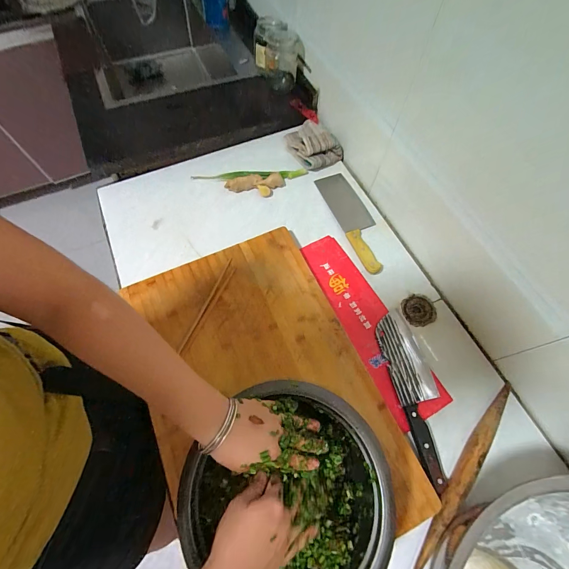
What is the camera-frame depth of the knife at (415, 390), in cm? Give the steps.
Opposite edges: (382, 317), (444, 488)
Real size across the line of sight ≈ 32.4 cm
Size in pixels = sqrt((444 - 382)^2 + (488 - 317)^2) = 182 px
Focal length ≈ 300 px
Depth = focal length * real size / size in pixels = 300 * 32.4 / 182 = 53.4 cm
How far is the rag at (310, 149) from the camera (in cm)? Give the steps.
Opposite edges: (304, 121), (334, 164)
Real size across the line of sight ≈ 13.6 cm
Size in pixels = sqrt((334 - 304)^2 + (164 - 121)^2) = 52 px
Depth = focal length * real size / size in pixels = 300 * 13.6 / 52 = 78.5 cm
